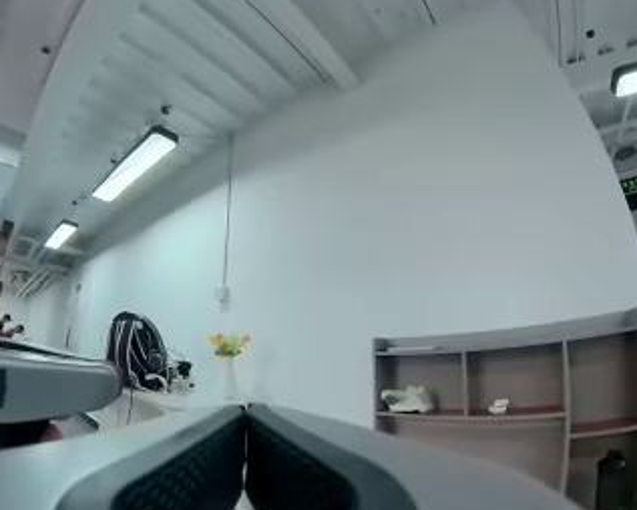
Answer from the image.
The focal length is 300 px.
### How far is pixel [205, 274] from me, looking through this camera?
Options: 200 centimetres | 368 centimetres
200 centimetres

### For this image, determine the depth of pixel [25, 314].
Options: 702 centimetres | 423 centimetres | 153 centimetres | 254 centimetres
423 centimetres

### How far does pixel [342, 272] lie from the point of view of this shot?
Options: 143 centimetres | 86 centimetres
143 centimetres

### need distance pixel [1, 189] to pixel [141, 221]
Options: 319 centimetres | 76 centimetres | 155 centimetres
319 centimetres

